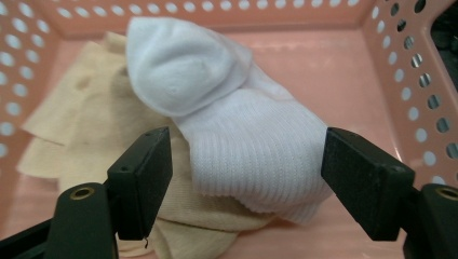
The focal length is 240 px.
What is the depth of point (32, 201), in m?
0.156
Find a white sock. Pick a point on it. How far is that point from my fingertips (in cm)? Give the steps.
Where the fingertips would meet: at (246, 143), depth ≈ 11.2 cm
White sock: at (238, 123), depth ≈ 12.6 cm
Ahead = object depth - fingertip depth = 12.6 - 11.2 = 1.4 cm
Right of the fingertips ≈ -0.4 cm
Down from the fingertips ≈ -1.0 cm
Distance = √(ahead² + right² + down²) = √(1.4² + (-0.4)² + (-1.0)²) = 1.8 cm
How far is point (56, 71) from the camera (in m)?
0.197
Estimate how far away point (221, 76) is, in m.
0.136
